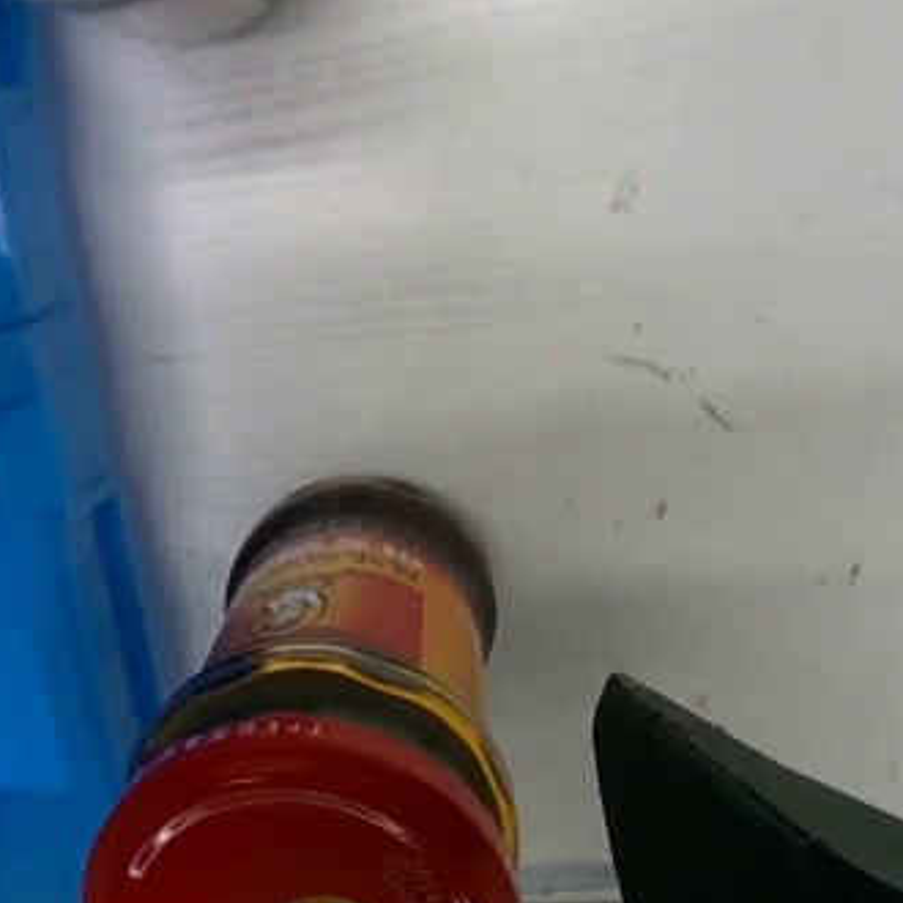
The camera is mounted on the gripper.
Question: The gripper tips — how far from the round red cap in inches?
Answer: approx 1.1 inches

